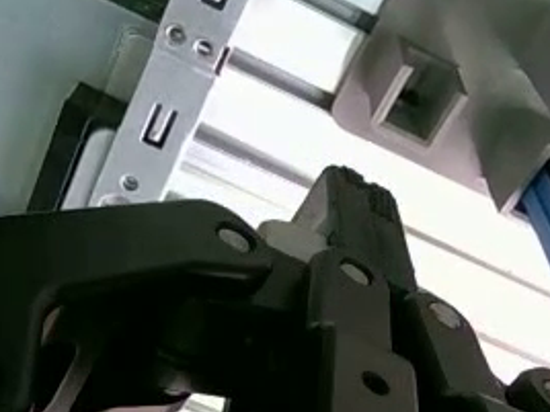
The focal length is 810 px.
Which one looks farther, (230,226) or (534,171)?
(534,171)

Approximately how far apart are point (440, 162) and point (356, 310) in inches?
11.03

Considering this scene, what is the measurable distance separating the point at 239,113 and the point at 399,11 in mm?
85

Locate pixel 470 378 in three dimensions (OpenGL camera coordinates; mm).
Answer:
(27, -24, -112)

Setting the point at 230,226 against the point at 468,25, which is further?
the point at 468,25

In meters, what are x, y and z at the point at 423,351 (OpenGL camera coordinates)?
(0.021, -0.021, -0.115)

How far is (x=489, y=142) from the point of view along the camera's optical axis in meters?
0.374

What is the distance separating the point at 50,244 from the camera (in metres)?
0.097

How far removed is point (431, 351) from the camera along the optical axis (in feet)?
0.375

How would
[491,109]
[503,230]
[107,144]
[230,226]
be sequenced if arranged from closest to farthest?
[230,226]
[107,144]
[491,109]
[503,230]

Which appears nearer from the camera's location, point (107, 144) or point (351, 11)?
point (107, 144)

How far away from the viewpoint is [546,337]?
431mm

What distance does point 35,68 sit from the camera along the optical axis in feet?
0.684

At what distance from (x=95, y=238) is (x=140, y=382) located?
2.2 cm

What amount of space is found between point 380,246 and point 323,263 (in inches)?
0.93

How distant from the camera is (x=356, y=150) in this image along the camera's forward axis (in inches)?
15.17

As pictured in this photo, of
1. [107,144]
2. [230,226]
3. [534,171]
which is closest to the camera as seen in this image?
[230,226]

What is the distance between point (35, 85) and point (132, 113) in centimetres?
3.1

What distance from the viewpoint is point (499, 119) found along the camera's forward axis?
36.9 centimetres

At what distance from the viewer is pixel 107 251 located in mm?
101

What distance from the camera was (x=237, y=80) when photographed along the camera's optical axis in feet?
1.224

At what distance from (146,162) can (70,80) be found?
0.030m

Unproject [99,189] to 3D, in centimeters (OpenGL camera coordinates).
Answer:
(-4.4, 0.4, -20.8)
